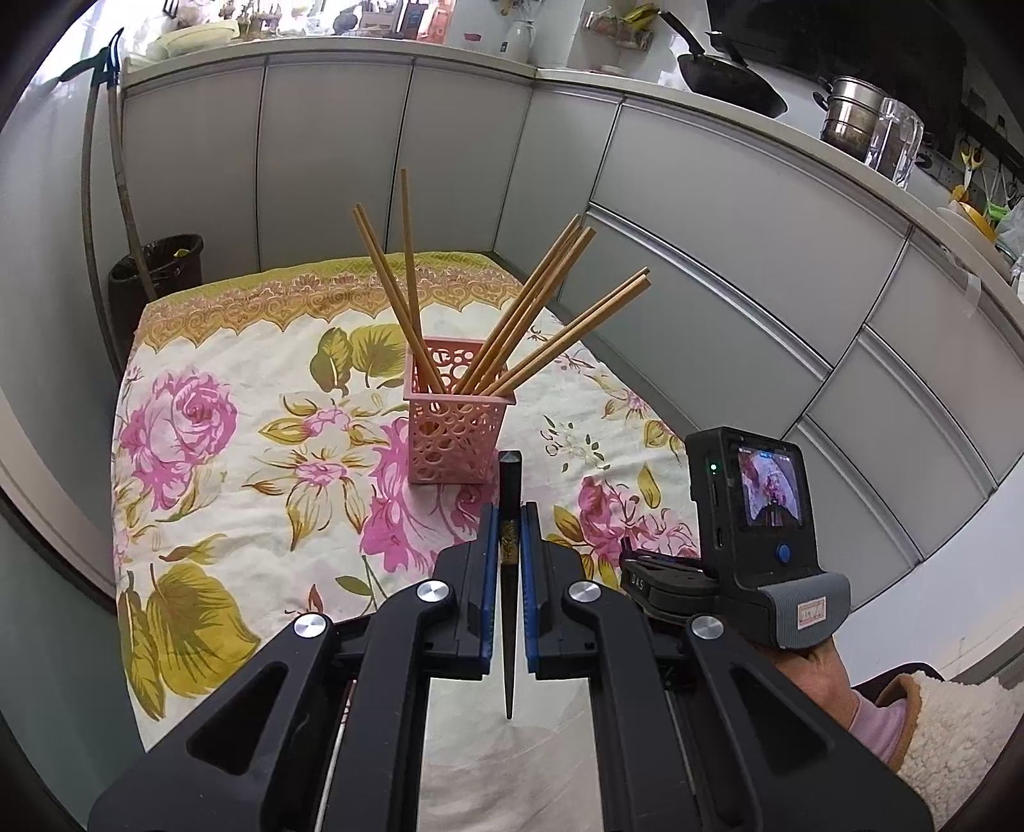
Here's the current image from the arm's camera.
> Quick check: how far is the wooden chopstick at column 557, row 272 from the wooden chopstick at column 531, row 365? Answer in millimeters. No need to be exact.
Best guess: 77 mm.
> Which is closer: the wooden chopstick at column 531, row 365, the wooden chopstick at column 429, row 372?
It looks like the wooden chopstick at column 531, row 365 is nearer.
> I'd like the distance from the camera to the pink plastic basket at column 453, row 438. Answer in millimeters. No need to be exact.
It's 292 mm away.
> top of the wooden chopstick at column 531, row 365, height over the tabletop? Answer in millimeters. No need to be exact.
It reaches 202 mm.
